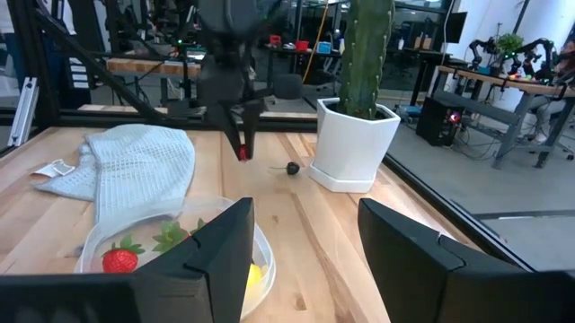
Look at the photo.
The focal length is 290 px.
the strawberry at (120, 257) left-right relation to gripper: left
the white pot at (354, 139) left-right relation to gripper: right
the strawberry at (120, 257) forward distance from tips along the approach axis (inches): 5
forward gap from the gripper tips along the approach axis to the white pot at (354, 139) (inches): 13
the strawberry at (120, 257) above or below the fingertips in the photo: below
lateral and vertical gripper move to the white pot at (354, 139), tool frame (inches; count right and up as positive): [4, -3]
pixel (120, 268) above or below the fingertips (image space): below
